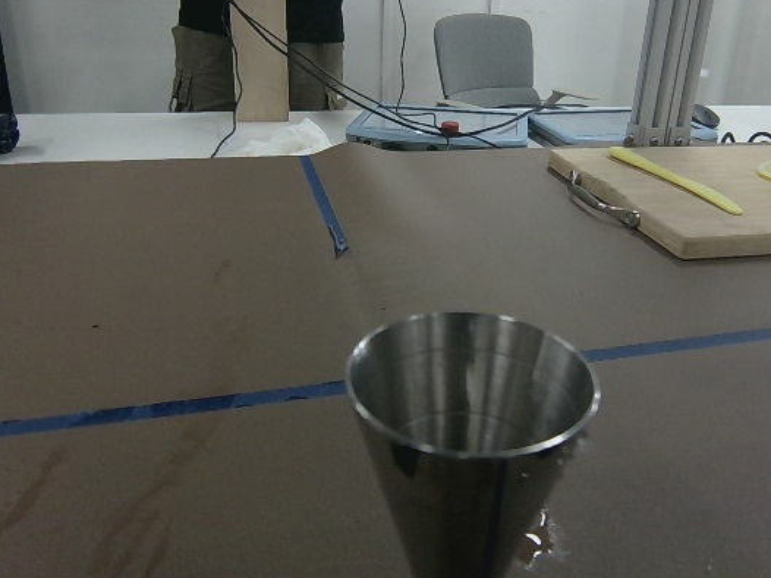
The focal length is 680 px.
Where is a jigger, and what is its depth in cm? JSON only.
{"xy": [472, 404], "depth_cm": 15.5}
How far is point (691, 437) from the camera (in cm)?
30.1
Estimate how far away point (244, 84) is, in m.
1.219
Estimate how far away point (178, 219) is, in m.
0.511
